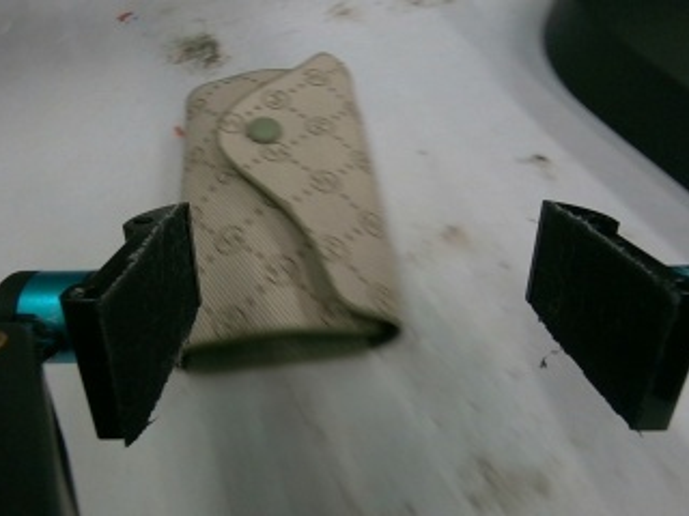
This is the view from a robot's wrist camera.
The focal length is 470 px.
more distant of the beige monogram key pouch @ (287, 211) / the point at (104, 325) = The beige monogram key pouch @ (287, 211)
